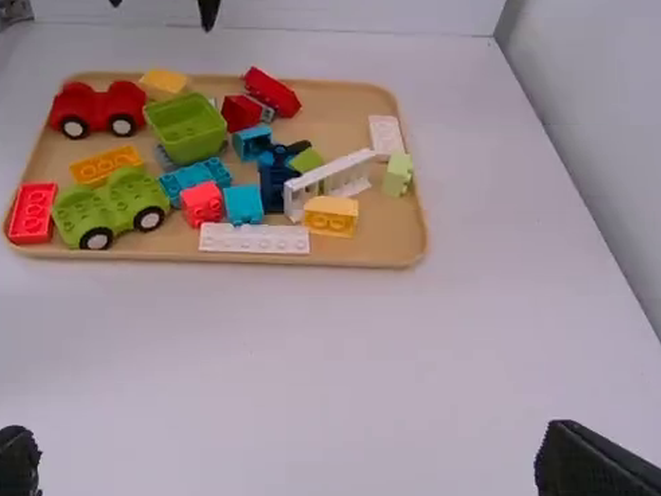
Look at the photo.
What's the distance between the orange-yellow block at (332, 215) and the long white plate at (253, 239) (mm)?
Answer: 74 millimetres
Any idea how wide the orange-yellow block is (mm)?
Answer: 48 millimetres
